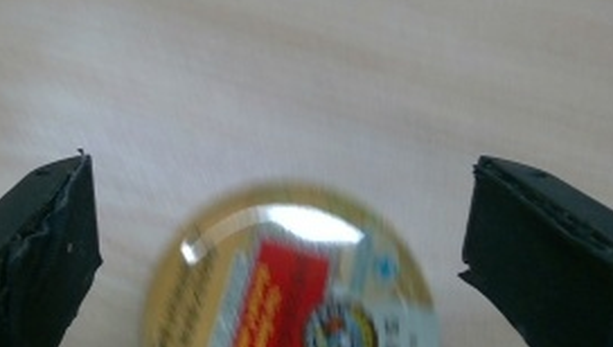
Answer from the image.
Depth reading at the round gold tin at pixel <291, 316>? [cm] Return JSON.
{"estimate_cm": 11.1}
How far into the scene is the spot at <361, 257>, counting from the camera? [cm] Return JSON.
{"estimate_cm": 11.9}
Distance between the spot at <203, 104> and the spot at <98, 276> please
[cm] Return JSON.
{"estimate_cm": 6.0}
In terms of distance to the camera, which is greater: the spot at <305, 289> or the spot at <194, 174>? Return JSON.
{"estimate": "spot at <194, 174>"}
